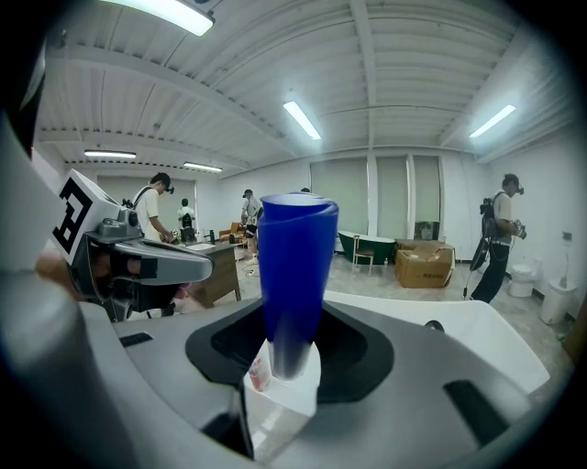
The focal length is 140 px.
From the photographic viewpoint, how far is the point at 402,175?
9.082ft

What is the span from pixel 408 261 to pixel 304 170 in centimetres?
336.8

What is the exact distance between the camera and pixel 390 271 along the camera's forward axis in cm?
234.6

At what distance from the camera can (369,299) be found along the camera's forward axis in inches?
31.77

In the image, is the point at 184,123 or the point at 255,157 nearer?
the point at 184,123

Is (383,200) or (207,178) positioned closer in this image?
(383,200)

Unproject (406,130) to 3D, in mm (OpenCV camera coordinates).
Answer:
(2432, -2179, 2048)

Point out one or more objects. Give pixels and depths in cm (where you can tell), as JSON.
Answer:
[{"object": "small pink bottle", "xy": [260, 370]}, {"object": "blue bottle", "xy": [296, 275], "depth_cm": 6.6}]

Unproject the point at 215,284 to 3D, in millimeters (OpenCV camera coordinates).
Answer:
(-853, 580, 1376)

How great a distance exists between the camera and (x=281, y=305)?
0.230ft

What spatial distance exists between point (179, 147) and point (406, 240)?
570.3 cm

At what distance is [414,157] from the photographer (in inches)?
98.68

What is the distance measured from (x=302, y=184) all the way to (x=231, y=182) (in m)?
2.995

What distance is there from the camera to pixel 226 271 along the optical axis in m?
1.512

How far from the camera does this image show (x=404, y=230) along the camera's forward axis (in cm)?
293.7

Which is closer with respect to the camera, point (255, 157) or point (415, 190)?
point (415, 190)

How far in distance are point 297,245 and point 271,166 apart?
15.577ft

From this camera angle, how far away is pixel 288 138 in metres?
2.984
